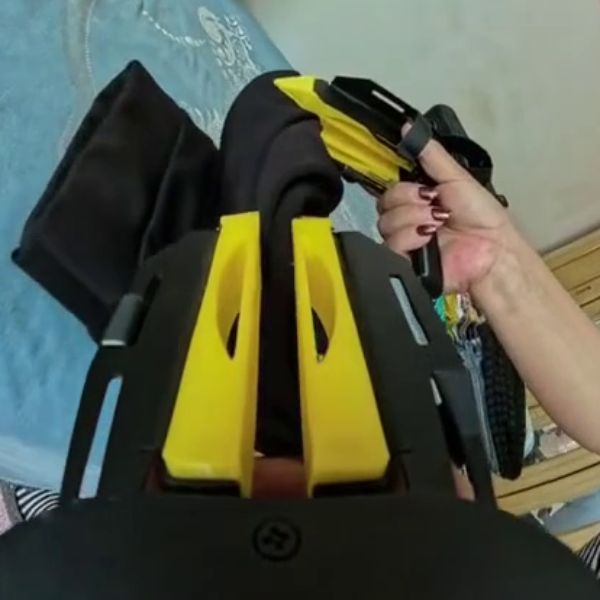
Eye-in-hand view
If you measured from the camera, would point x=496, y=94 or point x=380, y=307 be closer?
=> point x=380, y=307
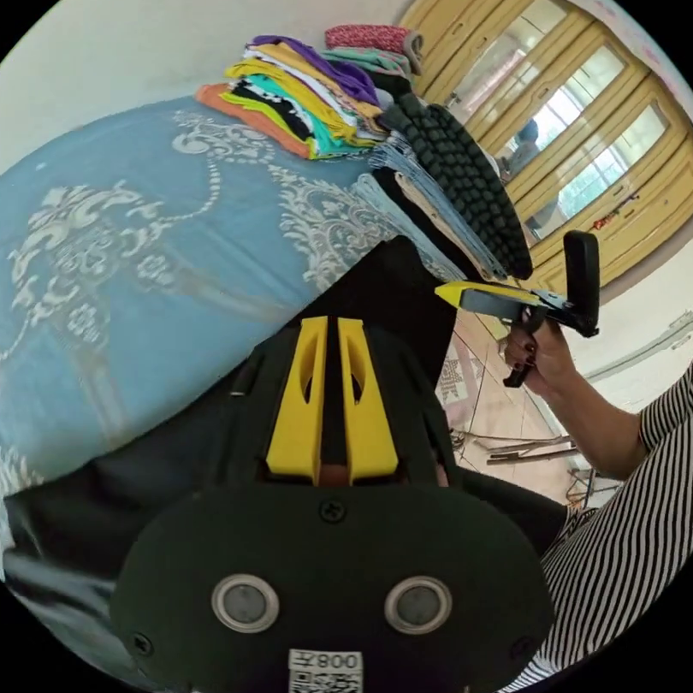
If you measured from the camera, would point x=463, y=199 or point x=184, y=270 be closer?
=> point x=184, y=270
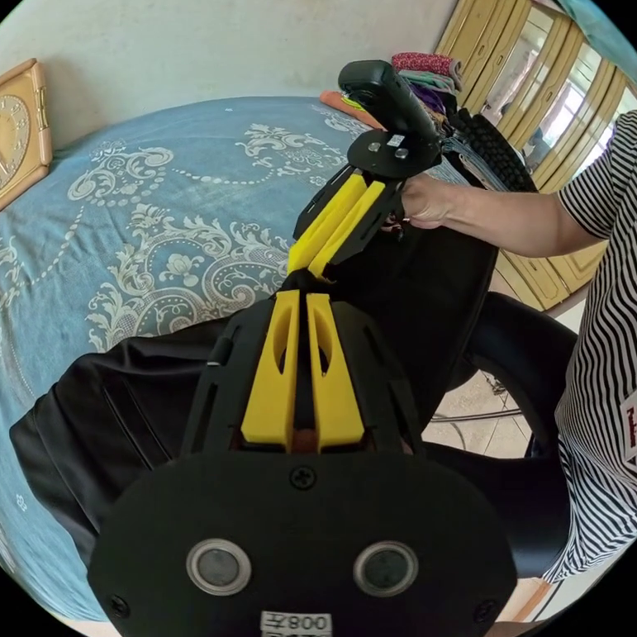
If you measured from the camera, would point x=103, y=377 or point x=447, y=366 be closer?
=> point x=103, y=377
